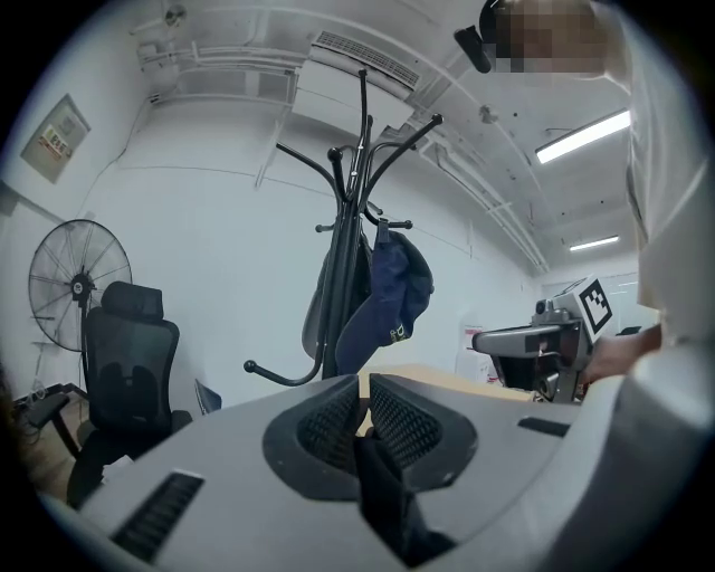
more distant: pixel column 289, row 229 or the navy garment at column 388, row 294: Pixel column 289, row 229.
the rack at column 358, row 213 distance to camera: 304 mm.
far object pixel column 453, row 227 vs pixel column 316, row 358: Pixel column 453, row 227.
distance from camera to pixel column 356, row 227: 303 mm.
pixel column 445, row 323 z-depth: 1800 mm.
